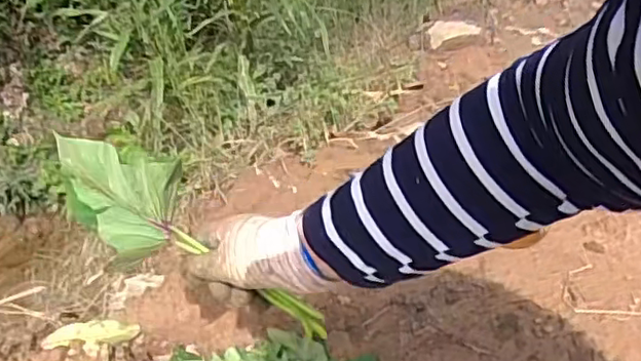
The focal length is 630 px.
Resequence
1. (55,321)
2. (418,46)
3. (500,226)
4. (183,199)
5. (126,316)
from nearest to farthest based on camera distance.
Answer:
(500,226)
(126,316)
(55,321)
(183,199)
(418,46)

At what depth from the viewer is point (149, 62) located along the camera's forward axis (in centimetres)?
156.4

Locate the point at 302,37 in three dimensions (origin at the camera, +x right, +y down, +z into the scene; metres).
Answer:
(-0.049, -0.392, 1.739)

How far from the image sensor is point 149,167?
20.42 inches

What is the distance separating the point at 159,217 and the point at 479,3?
212.5 centimetres

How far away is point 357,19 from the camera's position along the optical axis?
2078mm

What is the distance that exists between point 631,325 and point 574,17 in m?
1.769

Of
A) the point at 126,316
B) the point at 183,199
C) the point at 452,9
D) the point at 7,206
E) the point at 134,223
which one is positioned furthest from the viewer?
the point at 7,206

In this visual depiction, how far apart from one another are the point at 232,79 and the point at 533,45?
1.070m

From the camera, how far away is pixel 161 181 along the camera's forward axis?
0.521 metres

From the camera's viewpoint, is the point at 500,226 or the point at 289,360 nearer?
the point at 500,226

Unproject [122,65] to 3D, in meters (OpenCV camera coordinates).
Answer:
(-0.505, -0.295, 1.622)

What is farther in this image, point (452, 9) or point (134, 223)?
point (452, 9)

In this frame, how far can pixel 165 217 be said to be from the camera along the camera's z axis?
54.6 cm

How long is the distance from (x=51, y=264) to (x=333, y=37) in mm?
1614

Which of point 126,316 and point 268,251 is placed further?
point 126,316

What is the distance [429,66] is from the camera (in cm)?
188.5

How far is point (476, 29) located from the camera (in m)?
2.111

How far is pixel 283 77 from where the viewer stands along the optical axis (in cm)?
172.4

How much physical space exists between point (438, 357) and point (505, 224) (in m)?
0.579

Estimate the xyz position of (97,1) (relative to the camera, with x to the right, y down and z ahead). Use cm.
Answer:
(-61.0, -49.0, 173.4)

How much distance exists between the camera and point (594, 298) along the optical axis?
1006 millimetres

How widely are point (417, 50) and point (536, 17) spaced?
0.620 metres
